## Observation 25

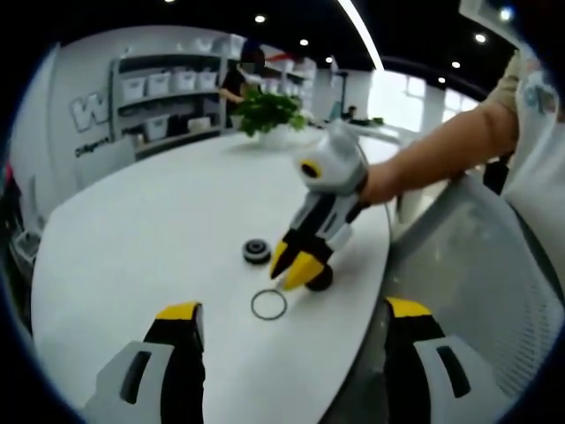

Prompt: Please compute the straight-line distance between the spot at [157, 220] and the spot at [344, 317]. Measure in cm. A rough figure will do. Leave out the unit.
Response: 40

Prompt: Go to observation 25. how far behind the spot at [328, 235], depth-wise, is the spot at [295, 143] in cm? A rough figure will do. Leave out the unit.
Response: 81

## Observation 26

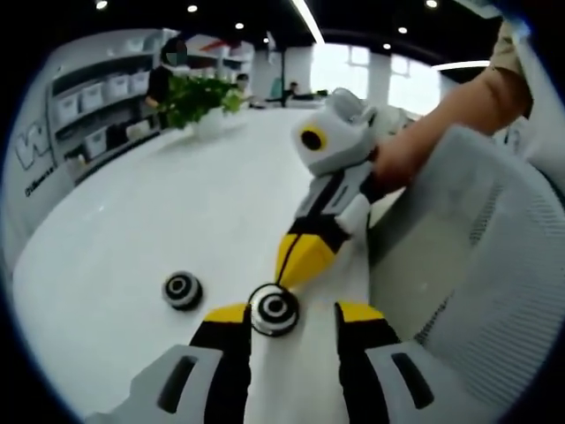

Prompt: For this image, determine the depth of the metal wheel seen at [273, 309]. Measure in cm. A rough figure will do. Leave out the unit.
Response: 14

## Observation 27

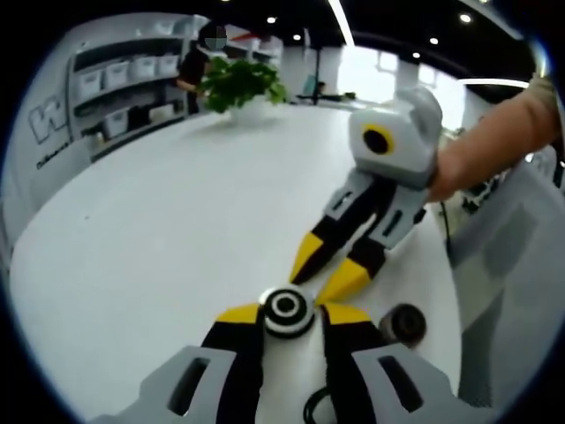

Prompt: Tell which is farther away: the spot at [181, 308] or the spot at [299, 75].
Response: spot at [299, 75]

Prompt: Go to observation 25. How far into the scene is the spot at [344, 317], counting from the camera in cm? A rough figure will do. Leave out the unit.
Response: 20

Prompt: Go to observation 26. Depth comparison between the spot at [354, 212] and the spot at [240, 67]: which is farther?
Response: spot at [240, 67]

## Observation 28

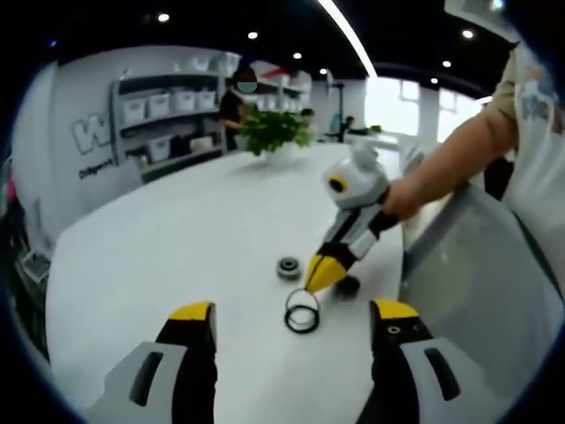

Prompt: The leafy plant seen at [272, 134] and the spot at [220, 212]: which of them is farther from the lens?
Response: leafy plant seen at [272, 134]

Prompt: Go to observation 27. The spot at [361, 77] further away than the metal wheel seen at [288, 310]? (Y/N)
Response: Y

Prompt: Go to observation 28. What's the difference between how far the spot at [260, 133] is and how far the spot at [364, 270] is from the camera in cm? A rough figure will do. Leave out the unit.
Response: 49

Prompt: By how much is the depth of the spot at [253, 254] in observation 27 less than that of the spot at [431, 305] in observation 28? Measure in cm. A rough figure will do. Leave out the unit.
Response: 3

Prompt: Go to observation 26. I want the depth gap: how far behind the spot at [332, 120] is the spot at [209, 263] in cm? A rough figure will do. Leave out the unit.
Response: 6

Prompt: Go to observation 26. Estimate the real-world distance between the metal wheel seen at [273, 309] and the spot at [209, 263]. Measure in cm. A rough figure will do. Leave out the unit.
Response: 10

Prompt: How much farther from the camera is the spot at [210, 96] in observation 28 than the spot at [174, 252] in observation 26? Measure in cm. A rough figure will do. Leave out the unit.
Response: 167

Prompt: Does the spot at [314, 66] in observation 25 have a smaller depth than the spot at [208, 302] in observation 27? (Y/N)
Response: N

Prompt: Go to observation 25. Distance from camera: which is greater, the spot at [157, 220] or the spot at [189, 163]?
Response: spot at [189, 163]

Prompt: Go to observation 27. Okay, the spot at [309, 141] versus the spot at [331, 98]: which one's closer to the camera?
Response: spot at [309, 141]

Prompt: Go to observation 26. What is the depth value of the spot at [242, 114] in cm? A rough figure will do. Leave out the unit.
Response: 128

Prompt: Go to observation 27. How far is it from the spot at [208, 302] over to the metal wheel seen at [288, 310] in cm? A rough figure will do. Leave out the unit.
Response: 7

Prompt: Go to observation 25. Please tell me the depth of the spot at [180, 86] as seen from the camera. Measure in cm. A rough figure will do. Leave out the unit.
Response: 146

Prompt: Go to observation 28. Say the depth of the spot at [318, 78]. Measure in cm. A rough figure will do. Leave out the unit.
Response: 420

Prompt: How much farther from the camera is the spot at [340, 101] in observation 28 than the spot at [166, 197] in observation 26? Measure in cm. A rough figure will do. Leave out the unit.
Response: 149

